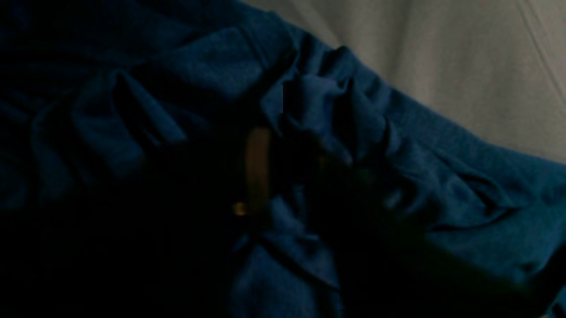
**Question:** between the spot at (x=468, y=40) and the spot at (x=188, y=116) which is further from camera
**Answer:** the spot at (x=468, y=40)

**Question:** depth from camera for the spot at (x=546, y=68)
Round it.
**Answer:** approx. 0.16 m

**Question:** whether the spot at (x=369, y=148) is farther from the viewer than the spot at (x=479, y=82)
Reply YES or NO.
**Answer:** NO

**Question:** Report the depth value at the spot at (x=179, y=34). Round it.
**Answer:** approx. 0.14 m

